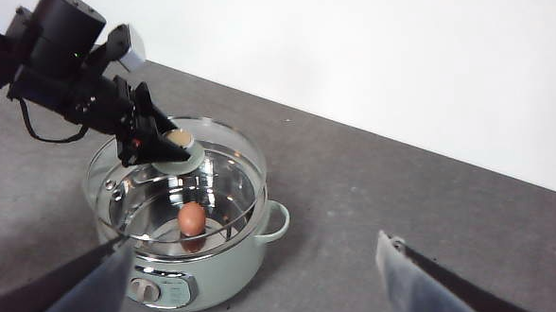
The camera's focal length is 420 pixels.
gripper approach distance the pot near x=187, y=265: 32.4 centimetres
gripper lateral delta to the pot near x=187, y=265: left by 9.3 centimetres
